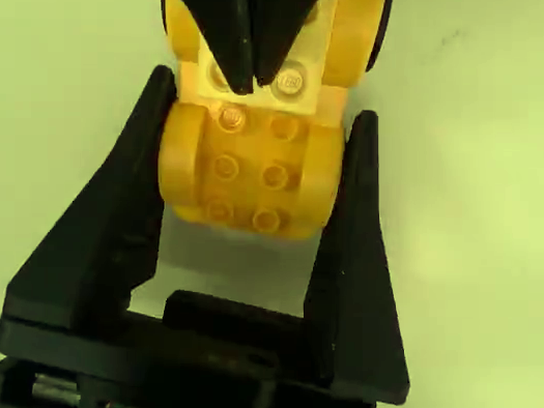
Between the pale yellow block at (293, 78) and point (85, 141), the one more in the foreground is the pale yellow block at (293, 78).
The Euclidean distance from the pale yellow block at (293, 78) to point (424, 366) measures 14.7 cm.
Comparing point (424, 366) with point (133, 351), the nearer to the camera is point (133, 351).
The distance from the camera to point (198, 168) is 12.1 cm.
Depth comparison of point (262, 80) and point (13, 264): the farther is point (13, 264).
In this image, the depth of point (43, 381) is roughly 9.8 cm.
